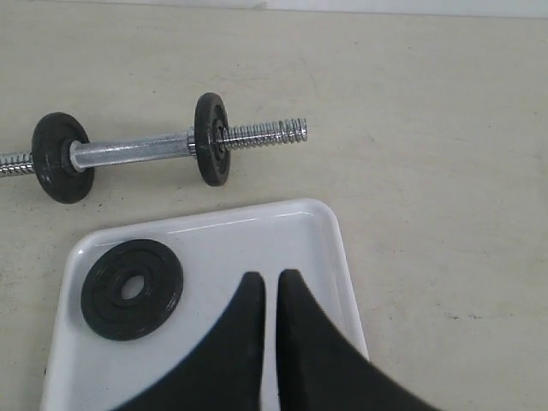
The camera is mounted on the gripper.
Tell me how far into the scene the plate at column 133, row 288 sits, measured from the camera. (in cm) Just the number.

39.6

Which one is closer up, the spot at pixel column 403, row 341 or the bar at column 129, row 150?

spot at pixel column 403, row 341

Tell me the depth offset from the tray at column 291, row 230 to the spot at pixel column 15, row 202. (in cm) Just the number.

6.5

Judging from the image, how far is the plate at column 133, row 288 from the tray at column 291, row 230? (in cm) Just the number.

15.8

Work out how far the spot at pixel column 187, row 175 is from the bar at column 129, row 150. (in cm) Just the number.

6.7

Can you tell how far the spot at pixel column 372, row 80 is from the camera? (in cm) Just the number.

51.2

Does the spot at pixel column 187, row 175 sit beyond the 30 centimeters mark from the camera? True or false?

True

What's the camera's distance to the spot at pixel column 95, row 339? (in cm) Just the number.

37.6

